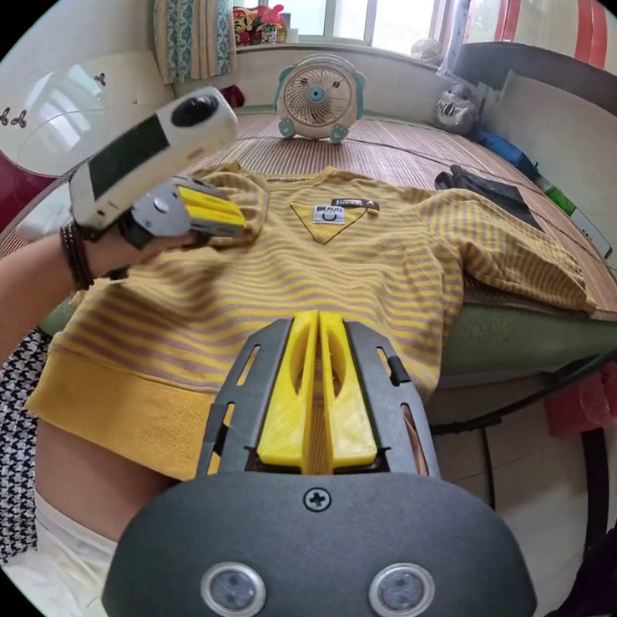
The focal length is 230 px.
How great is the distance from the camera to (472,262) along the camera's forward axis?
31.3cm

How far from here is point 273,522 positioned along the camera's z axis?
3.8cm

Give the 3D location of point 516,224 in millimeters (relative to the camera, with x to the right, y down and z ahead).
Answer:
(469, -202, 384)

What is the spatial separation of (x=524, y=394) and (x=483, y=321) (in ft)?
2.787

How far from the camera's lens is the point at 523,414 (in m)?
0.662

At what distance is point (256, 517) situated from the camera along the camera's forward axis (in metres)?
0.039

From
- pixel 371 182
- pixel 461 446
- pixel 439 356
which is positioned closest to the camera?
pixel 439 356

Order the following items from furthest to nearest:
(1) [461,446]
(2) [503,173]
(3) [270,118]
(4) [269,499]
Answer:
(3) [270,118] > (2) [503,173] > (1) [461,446] > (4) [269,499]

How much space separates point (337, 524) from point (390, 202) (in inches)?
20.92

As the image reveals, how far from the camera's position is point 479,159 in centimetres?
84.8

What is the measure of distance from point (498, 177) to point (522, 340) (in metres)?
0.855

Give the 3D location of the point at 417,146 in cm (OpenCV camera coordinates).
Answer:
(45.7, -71.2, 81.0)

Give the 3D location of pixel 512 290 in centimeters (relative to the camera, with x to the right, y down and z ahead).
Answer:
(35.0, -3.7, 30.8)

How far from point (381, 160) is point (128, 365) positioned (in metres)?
0.798

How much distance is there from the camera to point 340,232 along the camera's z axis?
402 millimetres

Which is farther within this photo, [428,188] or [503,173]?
[503,173]

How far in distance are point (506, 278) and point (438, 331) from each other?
7.32 inches

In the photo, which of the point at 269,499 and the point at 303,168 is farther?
the point at 303,168

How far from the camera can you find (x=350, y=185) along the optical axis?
0.505 meters

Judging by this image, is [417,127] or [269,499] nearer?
[269,499]

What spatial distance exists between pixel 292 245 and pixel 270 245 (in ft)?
0.115

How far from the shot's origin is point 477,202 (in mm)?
403

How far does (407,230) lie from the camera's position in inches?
15.24
